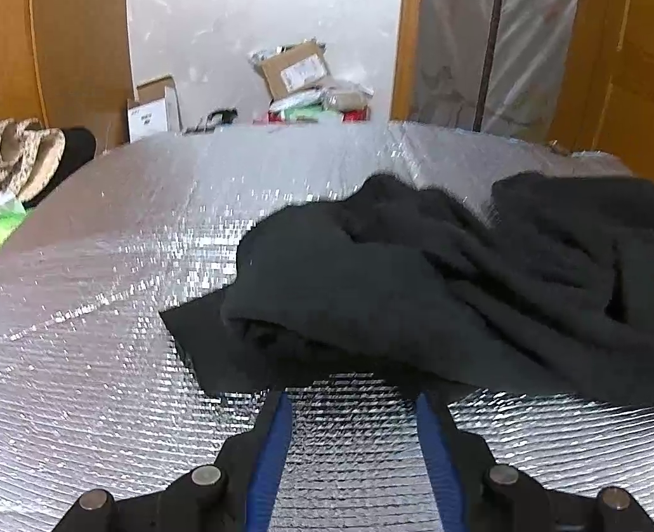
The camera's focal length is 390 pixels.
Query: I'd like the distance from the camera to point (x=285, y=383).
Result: Its depth is about 20.1 cm.
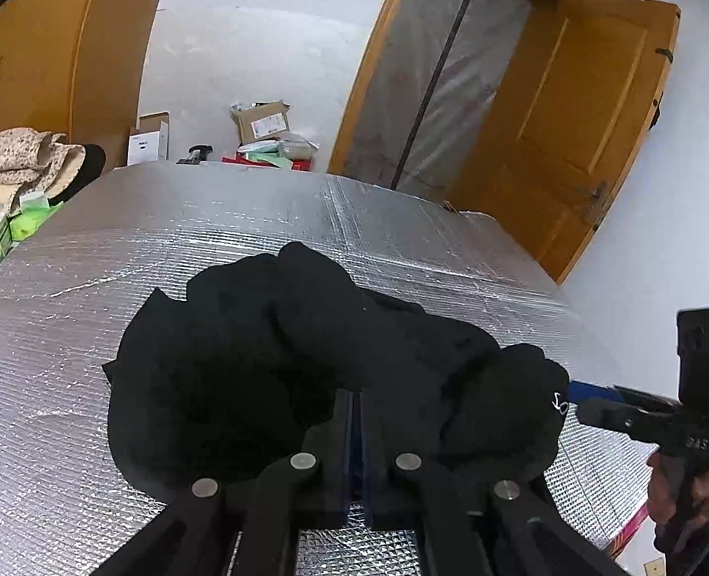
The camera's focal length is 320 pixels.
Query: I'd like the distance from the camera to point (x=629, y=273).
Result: Its depth is about 79.6 cm.
